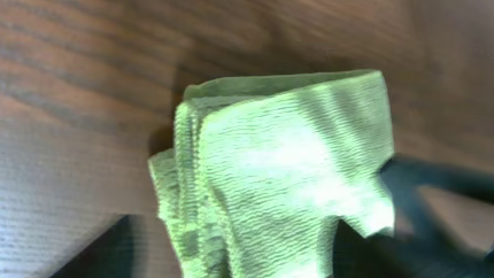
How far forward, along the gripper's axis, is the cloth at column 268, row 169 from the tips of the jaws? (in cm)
9.0 cm.
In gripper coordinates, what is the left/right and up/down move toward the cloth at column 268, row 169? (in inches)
0.8 in to the right and 1.8 in down.
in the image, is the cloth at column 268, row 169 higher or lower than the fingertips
Higher.
